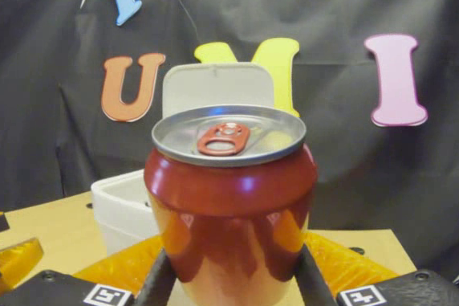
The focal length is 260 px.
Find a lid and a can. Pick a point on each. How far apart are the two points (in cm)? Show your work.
Lid: at (225, 136), depth ≈ 9.2 cm
Can: at (229, 176), depth ≈ 7.6 cm
Offset in the image plane ≈ 1.3 cm
Depth offset = 9.2 - 7.6 = 1.6 cm
Total distance = √(offset in the image plane² + depth offset²) = √(1.3² + 1.6²) = 2.1 cm
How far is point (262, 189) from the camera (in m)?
0.076
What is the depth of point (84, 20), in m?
1.062
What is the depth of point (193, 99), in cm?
41.4
